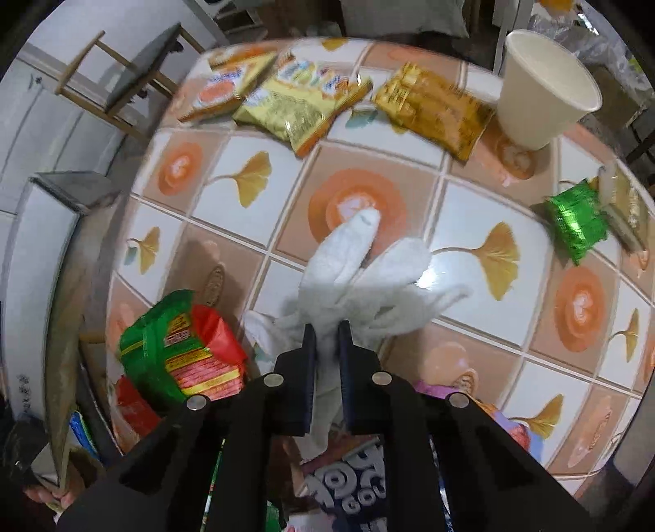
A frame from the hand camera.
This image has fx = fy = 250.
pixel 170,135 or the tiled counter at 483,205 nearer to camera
the tiled counter at 483,205

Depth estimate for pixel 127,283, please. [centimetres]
~22.8 cm

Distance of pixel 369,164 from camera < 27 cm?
yes

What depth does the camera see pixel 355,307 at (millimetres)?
~131 mm

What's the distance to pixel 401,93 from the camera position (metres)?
~0.157 m

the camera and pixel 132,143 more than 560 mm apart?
yes

